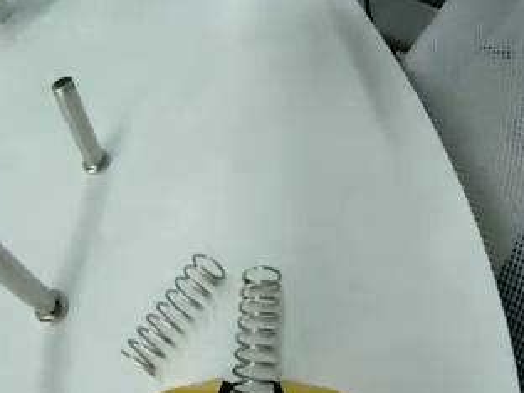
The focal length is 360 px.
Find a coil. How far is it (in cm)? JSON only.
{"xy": [256, 370], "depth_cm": 12.7}
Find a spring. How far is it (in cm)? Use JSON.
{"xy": [167, 324], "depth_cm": 13.9}
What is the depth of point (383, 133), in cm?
19.9
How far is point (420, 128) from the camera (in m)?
0.203
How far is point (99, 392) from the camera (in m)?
0.123
